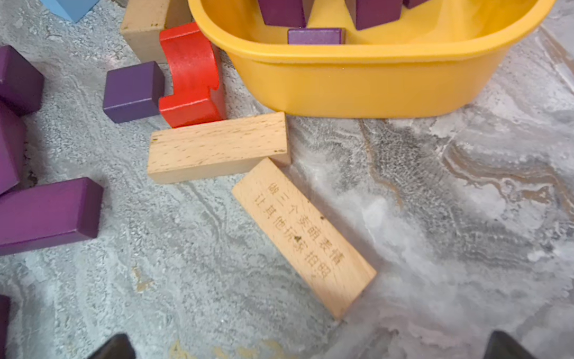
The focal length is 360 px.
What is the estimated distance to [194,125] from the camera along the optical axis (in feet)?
0.648

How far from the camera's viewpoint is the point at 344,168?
18.9 cm

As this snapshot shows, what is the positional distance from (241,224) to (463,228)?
108 mm

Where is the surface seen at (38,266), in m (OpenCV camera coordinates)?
(-0.129, 0.041, 0.196)

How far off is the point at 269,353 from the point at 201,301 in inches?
1.54

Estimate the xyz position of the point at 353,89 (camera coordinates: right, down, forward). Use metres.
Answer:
(0.031, -0.039, 0.162)

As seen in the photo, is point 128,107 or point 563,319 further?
point 128,107

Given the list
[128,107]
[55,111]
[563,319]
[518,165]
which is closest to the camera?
[563,319]

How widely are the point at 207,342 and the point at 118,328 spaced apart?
44 mm

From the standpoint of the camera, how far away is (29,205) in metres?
0.194

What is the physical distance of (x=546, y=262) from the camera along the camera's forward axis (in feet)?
0.512

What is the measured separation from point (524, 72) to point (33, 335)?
0.286 m

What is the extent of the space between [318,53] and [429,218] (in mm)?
92

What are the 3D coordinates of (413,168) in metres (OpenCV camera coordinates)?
(0.066, -0.006, 0.183)

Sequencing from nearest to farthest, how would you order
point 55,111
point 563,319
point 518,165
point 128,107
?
point 563,319 < point 518,165 < point 128,107 < point 55,111

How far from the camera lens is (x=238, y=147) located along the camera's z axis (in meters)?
0.187

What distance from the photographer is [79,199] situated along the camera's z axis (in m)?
0.190

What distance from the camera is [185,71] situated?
8.49 inches

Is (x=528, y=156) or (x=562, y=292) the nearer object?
(x=562, y=292)

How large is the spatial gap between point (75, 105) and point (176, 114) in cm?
9.4

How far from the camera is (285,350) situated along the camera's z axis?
16.0 centimetres

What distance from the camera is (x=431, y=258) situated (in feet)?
0.541

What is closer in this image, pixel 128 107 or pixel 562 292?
pixel 562 292
